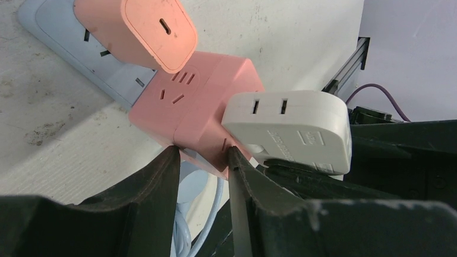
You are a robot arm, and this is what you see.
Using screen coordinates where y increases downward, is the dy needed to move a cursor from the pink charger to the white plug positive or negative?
positive

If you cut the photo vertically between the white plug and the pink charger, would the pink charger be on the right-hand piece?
no

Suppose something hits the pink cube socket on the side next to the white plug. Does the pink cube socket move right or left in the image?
left

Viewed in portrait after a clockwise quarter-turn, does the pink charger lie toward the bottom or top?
top

